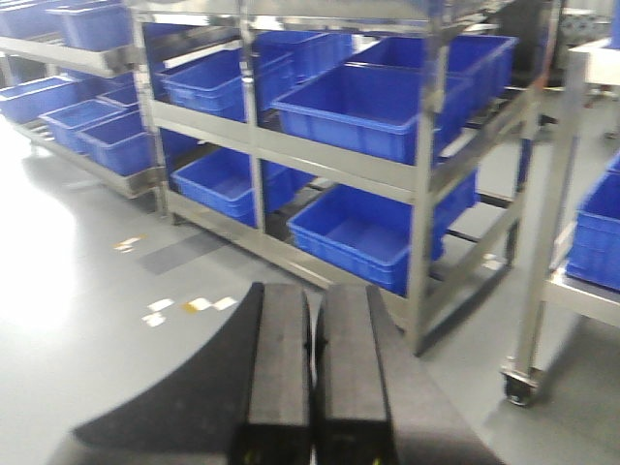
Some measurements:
> Along the viewing direction, how far away is the surface at [308, 138]?
(a) 1.4 metres (b) 0.9 metres
a
> i need the depth for the surface at [577, 373]
(a) 1.9 metres (b) 1.3 metres (c) 0.9 metres (d) 2.8 metres
b
> Which one is less deep in the scene, the surface at [317, 144] or the surface at [142, 35]?
(a) the surface at [142, 35] (b) the surface at [317, 144]
b
> How far is the surface at [48, 442] from me, looking through this camera?
(a) 2.3 metres (b) 8.3 metres (c) 1.2 metres (d) 4.3 metres
c
> Report the depth value at the surface at [511, 105].
(a) 7.0 metres (b) 3.2 metres (c) 15.1 metres (d) 1.5 metres
d
> Checking: how far is the surface at [48, 442] from the surface at [308, 138]?
(a) 0.6 metres (b) 1.0 metres
b
